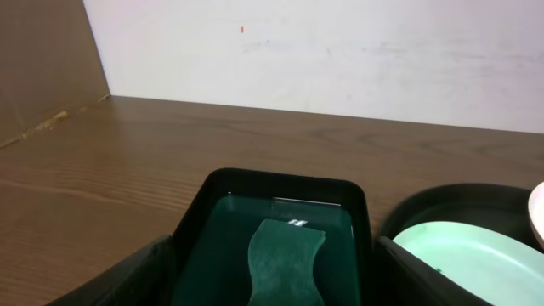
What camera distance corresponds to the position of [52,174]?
0.407 metres

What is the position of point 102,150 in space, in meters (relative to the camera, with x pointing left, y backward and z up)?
(0.293, -0.465, 0.005)

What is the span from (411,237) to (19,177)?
0.530 meters

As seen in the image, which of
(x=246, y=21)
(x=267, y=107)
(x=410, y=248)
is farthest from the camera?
(x=267, y=107)

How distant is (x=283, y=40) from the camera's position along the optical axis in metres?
0.532

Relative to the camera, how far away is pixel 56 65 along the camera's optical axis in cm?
54.3

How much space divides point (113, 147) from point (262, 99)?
0.305 metres

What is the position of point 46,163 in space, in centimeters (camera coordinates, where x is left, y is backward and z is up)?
(36.0, -43.1, -1.6)

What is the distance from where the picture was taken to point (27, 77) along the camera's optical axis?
496 mm

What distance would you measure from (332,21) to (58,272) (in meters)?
0.532

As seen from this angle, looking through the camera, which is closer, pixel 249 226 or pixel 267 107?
pixel 249 226

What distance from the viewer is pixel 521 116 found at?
538mm

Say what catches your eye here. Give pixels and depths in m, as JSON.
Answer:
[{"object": "round tray", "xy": [460, 200], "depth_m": 0.360}, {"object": "sponge", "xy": [285, 260], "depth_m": 0.249}]

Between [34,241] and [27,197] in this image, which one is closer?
[34,241]

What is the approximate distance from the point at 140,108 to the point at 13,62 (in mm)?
219

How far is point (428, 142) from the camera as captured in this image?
0.505 meters

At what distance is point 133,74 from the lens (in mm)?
641

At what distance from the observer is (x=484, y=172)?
1.393ft
